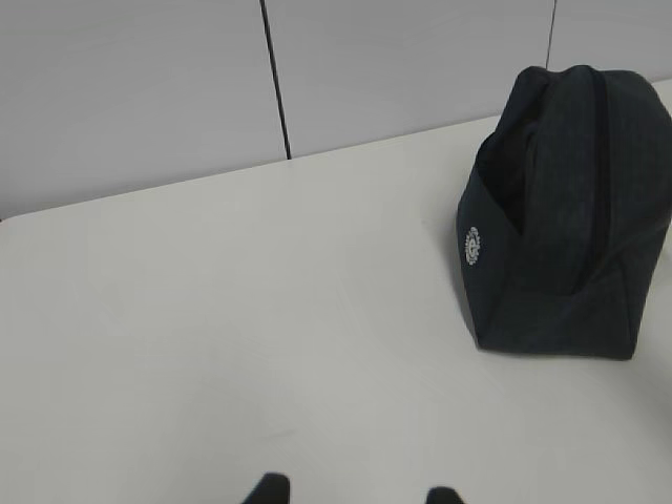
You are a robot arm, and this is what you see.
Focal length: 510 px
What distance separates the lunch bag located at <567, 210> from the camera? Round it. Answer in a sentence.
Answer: The distance from the camera to the lunch bag located at <567, 210> is 36 cm.
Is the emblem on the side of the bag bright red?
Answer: No, the emblem on the bag is white.
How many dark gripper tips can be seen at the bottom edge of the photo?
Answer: Two dark gripper tips can be seen.
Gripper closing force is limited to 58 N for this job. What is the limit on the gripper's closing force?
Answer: 58 N
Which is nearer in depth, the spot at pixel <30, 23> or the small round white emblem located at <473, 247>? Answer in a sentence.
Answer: Of the spot at pixel <30, 23> and the small round white emblem located at <473, 247>, the camera is closer to the small round white emblem located at <473, 247>.
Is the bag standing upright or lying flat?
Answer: Standing upright
